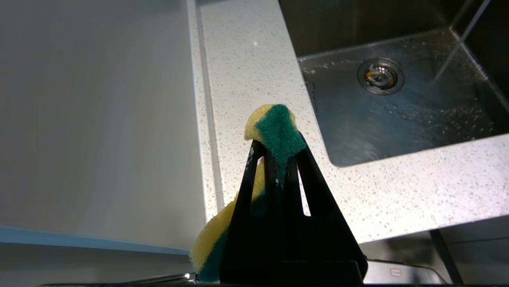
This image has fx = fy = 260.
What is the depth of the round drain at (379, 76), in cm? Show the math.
Actual size ≈ 11.3 cm
Endpoints: (357, 76), (403, 76)
Size in pixels = 403 − 357 = 46 px
Depth = focal length × actual size ÷ size in pixels = 260 × 11.3 ÷ 46 = 63.9 cm
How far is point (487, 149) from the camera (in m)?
0.334
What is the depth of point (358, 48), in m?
0.693
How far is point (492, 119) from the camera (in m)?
0.584
